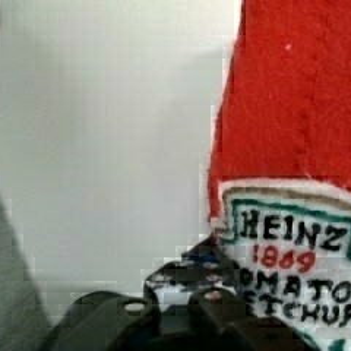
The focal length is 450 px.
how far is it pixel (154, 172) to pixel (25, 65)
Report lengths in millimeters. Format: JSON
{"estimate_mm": 161}

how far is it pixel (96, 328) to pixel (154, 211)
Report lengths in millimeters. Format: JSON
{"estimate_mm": 352}

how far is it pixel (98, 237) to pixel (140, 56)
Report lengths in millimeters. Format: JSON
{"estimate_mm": 184}

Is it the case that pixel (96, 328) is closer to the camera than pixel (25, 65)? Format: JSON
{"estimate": true}

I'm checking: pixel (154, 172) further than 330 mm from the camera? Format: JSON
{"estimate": true}

